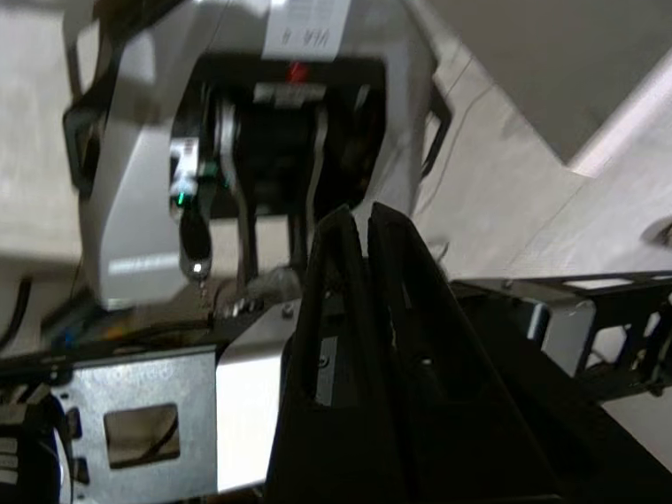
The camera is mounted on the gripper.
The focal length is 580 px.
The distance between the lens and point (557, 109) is 0.243m.
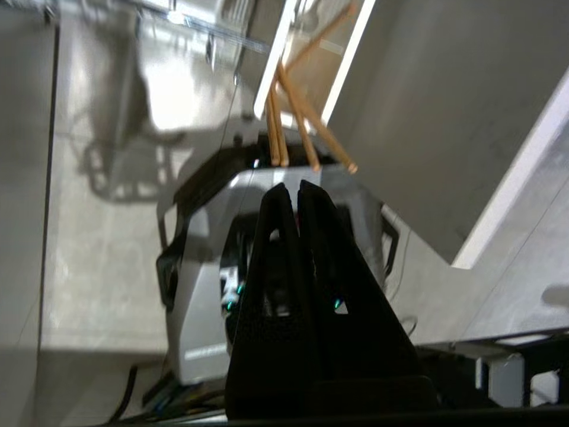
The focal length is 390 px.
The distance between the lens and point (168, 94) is 0.884m.
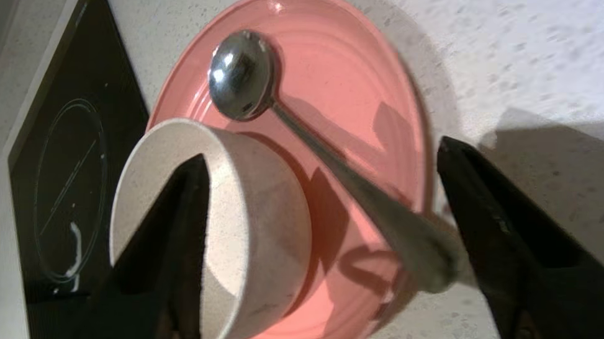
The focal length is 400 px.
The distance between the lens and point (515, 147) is 0.145m.
